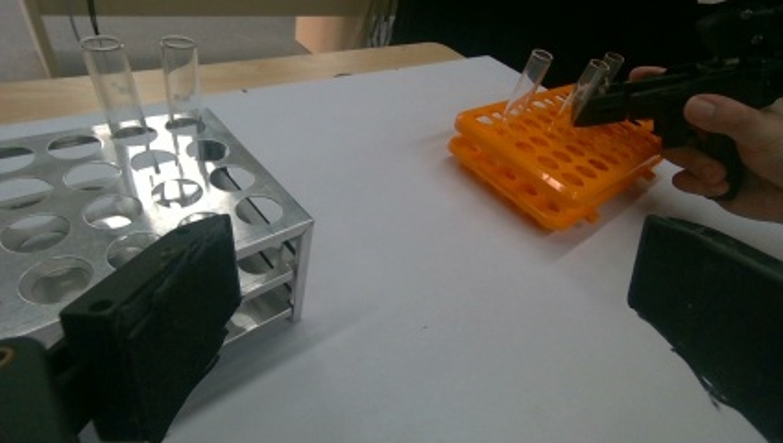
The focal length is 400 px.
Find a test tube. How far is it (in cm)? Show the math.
Pixel: (104, 56)
Opposite edges: (96, 91), (131, 79)
Apparent size = sqrt((131 - 96)^2 + (91 - 79)^2) = 37 px
Real size: about 1.5 cm
Distance = focal length * real size / apparent size = 400 * 1.5 / 37 = 16.2 cm
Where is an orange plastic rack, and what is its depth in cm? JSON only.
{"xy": [558, 167], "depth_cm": 30.5}
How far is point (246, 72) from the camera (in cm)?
45.1
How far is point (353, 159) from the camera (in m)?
0.339
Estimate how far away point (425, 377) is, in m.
0.209
